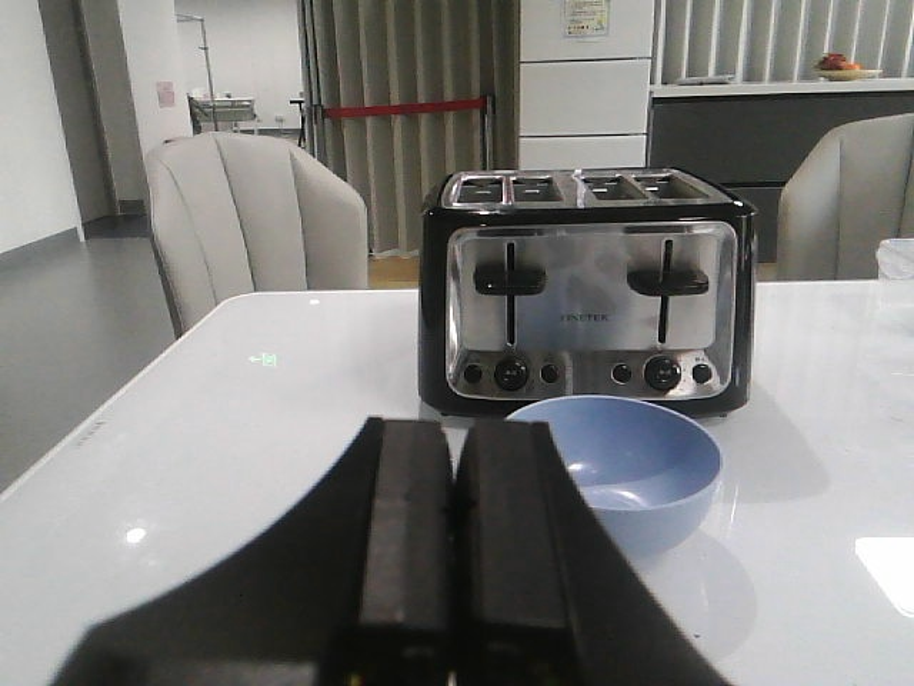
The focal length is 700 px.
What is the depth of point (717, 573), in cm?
39.7
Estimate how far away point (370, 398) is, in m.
0.627
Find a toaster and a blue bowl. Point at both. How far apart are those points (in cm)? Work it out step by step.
Toaster: at (569, 282), depth ~ 52.6 cm
Blue bowl: at (643, 463), depth ~ 46.7 cm
Gap across the image ~ 12.9 cm
Depth gap = 52.6 - 46.7 = 5.9 cm
Straight-line distance = sqrt(gap across the image**2 + depth gap**2) = sqrt(12.9**2 + 5.9**2) = 14.2 cm
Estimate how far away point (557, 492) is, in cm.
9.5
